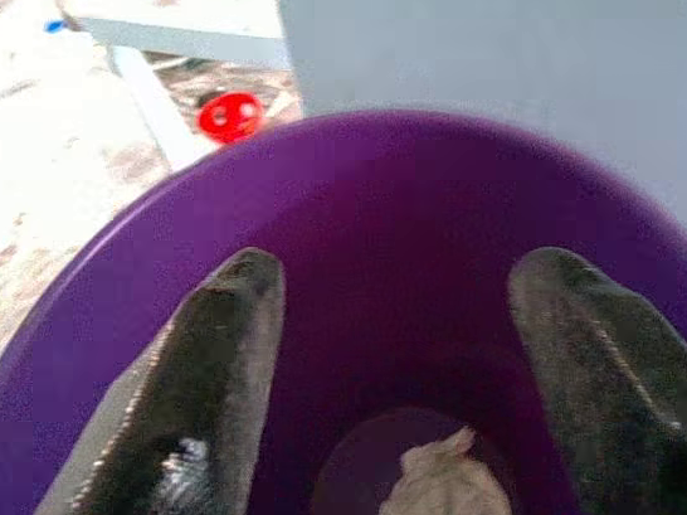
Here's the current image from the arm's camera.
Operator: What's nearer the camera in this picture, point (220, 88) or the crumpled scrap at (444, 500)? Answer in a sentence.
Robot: When point (220, 88) and the crumpled scrap at (444, 500) are compared by distance to the camera, the closer is the crumpled scrap at (444, 500).
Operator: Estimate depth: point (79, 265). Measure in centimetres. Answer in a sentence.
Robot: Point (79, 265) is at a depth of 23.6 centimetres.
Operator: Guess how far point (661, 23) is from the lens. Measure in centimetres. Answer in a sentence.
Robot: The camera is separated from point (661, 23) by 20.0 centimetres.
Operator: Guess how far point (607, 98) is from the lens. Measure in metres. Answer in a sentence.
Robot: Point (607, 98) appears at a camera distance of 0.230 metres.
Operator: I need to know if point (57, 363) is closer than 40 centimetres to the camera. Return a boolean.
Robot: true
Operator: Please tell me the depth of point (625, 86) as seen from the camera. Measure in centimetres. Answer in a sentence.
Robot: The distance between the lens and point (625, 86) is 22.2 centimetres.
